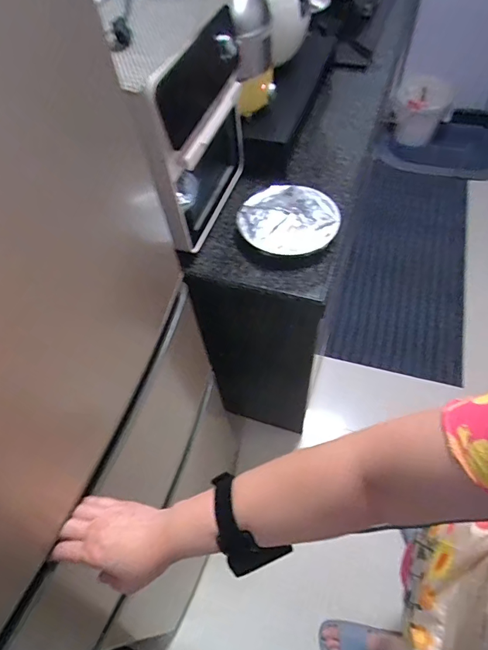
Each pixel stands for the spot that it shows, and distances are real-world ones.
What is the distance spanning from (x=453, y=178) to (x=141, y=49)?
6.329ft

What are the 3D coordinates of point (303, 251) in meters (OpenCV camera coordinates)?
(0.117, -0.145, 0.794)

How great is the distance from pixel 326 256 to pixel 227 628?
1072 mm

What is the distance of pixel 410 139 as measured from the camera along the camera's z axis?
207.0 centimetres

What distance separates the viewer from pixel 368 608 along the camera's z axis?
113.3 centimetres

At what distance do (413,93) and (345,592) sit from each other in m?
2.07

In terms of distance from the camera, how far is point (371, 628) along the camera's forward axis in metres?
1.12

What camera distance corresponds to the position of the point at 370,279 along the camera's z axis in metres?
1.79

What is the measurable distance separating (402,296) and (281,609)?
1283mm

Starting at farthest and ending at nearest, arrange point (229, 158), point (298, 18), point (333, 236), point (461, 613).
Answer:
point (298, 18) > point (229, 158) > point (333, 236) > point (461, 613)

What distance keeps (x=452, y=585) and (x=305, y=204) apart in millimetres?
702

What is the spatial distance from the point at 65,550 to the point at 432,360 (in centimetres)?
172.1

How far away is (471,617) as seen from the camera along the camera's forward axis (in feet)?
1.67

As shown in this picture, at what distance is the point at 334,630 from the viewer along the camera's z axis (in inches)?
44.45

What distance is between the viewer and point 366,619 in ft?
3.69

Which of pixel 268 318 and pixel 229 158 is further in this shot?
pixel 229 158

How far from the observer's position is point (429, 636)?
56.2 cm

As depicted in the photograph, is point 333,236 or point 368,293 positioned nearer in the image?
point 333,236

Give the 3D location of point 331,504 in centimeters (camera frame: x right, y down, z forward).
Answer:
(7.5, 15.4, 34.9)

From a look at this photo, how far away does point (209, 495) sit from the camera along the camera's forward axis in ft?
1.35

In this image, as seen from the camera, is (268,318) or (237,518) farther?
(268,318)

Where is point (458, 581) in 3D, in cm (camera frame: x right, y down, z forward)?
(28.7, 34.3, 54.4)

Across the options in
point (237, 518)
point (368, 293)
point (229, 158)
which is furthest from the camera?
point (368, 293)
